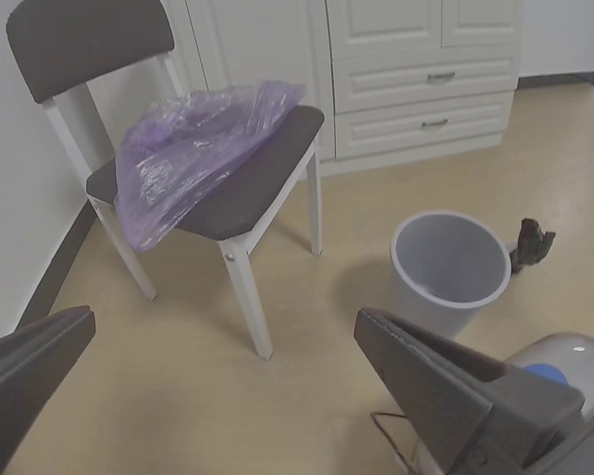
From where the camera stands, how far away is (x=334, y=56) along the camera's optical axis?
0.794 meters

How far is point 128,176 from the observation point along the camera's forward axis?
342mm

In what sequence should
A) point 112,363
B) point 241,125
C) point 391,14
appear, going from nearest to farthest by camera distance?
point 241,125 → point 112,363 → point 391,14

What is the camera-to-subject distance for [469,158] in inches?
44.77

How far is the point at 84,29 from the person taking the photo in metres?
0.350

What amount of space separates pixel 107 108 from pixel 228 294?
0.719 metres

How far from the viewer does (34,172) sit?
0.677 meters

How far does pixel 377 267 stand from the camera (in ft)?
2.714

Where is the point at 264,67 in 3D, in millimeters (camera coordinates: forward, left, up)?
(779, 81, 509)

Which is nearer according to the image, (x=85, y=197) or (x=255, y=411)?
(x=255, y=411)

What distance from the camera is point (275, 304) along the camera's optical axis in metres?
0.767

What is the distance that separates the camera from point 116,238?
1.919ft

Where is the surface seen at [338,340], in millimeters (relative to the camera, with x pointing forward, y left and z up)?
(691, -101, -239)

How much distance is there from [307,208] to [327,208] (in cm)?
6.9

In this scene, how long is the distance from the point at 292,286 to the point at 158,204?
52.5cm

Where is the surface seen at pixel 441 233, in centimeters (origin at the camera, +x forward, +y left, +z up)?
(63.7, -31.8, -0.1)

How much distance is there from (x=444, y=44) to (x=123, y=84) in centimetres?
107.9

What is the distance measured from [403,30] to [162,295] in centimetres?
109.3

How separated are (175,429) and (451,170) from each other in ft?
3.930

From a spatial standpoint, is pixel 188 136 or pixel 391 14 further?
pixel 391 14

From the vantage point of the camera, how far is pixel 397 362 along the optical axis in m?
0.086

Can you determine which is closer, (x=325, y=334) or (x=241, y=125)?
(x=241, y=125)

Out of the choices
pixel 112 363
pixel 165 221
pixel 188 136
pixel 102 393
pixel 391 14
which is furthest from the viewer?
pixel 391 14
